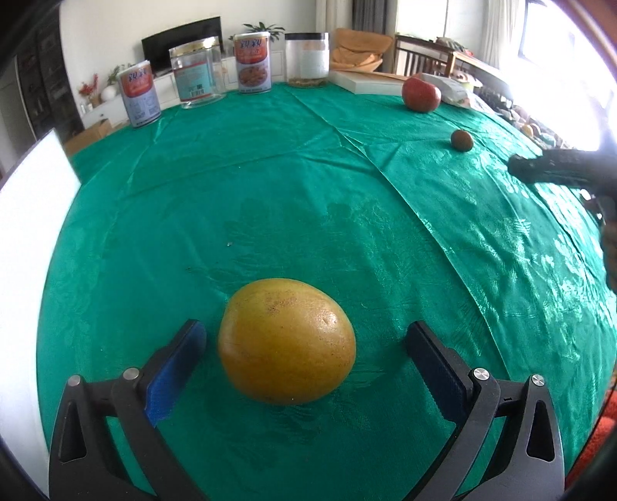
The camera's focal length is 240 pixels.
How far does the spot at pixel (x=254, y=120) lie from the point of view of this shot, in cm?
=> Close to 26.2 cm.
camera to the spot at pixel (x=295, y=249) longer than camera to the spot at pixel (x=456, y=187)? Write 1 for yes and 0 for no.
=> 0
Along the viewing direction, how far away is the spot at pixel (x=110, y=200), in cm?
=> Depth: 17.8 cm.
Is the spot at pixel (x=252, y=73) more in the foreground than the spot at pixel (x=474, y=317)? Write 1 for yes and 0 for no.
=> 0
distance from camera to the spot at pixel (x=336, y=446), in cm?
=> It's roughly 7.9 cm from the lens.
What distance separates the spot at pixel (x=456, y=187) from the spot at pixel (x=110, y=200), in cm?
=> About 34.1 cm.
